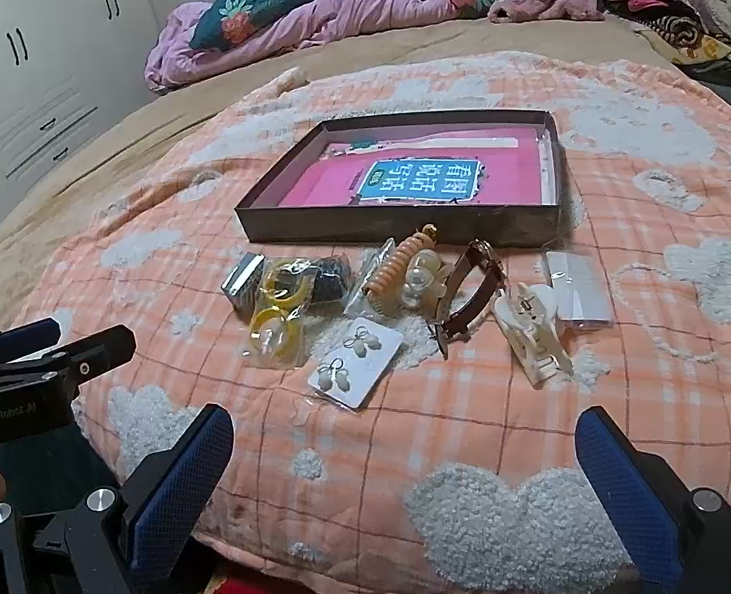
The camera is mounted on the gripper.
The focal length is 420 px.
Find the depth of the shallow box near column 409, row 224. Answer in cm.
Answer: Roughly 34.6 centimeters from the viewpoint.
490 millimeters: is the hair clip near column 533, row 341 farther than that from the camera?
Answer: no
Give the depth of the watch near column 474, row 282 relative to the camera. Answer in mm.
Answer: Maybe 314 millimeters.
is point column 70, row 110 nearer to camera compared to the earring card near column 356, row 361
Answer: no
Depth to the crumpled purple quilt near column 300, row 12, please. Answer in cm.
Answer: Its depth is about 137.8 centimeters.
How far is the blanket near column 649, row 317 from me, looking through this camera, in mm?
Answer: The depth is 241 millimeters.
